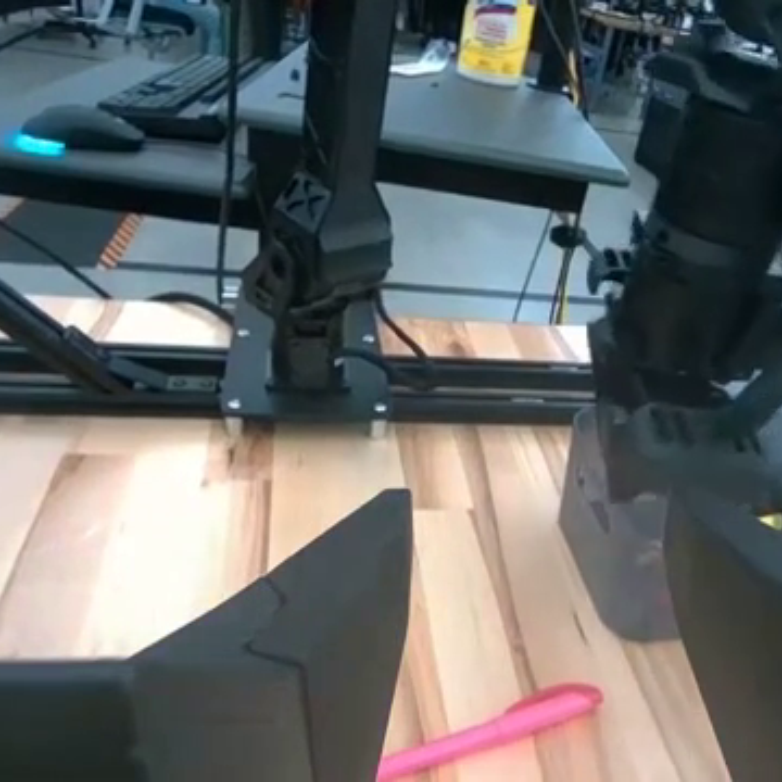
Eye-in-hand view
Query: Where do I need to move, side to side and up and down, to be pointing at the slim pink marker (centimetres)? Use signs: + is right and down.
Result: [3.4, 22.8]
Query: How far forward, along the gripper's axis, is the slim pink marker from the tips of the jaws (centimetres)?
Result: 19.5
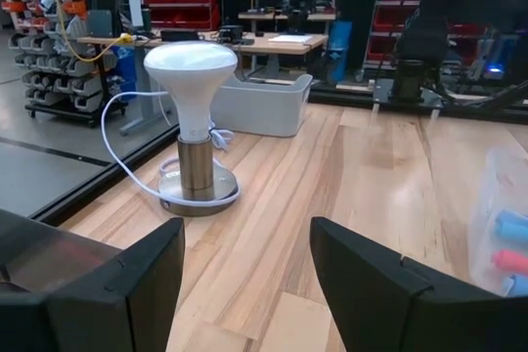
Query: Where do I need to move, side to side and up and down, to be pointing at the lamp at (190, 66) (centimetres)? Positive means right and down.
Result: [-4.0, -5.3]
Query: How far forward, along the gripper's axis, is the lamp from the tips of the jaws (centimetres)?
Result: 21.2
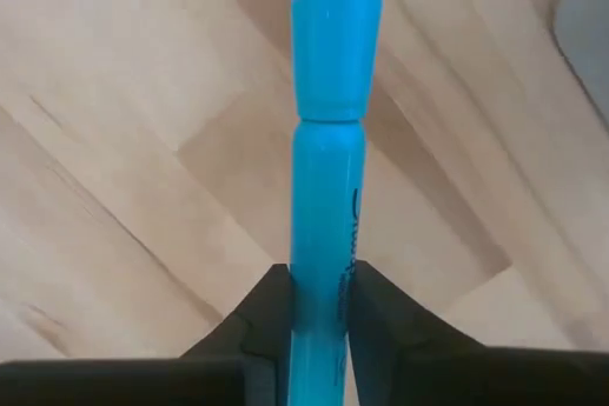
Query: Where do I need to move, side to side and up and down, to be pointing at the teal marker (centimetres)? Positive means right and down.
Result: [0.1, -6.5]
